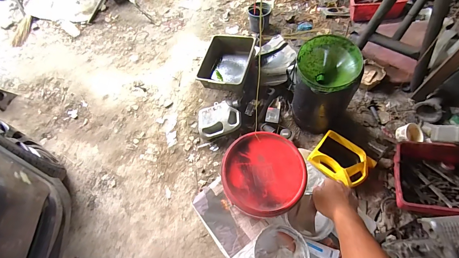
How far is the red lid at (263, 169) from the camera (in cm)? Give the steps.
Opposite edges: (220, 172), (307, 172)
True span ~ 18.9 cm
Span in the image = 307 - 220 = 87 px
Focal length ~ 250 px
Depth = focal length * true span / span in the image = 250 * 18.9 / 87 = 54.3 cm
